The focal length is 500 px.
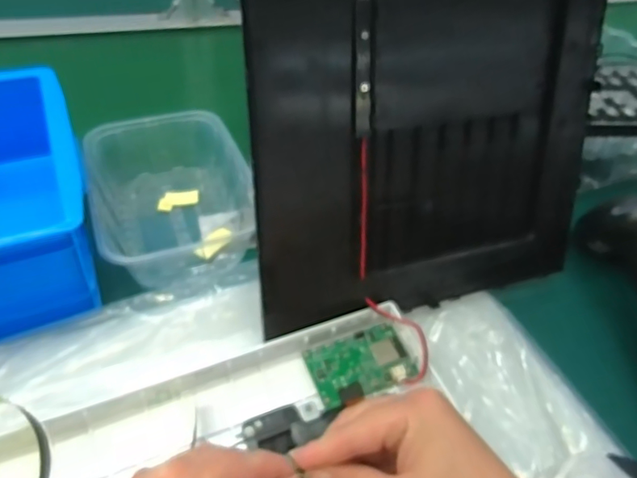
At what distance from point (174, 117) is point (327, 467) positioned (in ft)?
1.035

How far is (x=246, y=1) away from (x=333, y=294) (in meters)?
0.179

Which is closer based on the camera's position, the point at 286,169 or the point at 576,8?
the point at 286,169

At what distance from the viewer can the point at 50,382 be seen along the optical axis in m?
0.307

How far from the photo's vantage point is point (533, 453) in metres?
0.303

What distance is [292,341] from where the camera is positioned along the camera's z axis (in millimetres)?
325

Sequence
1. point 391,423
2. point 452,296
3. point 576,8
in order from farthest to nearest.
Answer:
point 452,296 → point 576,8 → point 391,423

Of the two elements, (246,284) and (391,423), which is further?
(246,284)

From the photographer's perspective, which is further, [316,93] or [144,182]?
[144,182]

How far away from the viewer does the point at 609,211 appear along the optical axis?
39.3 centimetres

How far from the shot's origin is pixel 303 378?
1.050 feet

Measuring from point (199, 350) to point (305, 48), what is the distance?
8.03 inches

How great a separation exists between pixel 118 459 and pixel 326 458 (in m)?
0.119

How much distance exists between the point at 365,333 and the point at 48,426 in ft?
0.605

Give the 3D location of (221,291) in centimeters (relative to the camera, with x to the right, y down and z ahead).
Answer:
(-6.3, 3.3, 33.9)

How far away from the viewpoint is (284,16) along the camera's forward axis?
0.241m

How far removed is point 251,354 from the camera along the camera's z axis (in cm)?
31.5

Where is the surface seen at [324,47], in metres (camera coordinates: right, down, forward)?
(0.004, -0.101, 0.255)

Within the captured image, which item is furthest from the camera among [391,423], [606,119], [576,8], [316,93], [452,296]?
[606,119]

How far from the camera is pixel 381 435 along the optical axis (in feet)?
0.766

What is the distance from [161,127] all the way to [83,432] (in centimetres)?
25.0

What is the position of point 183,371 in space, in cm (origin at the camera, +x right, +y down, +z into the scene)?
(-8.5, 8.2, 33.7)

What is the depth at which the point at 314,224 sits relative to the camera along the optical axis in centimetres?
29.4
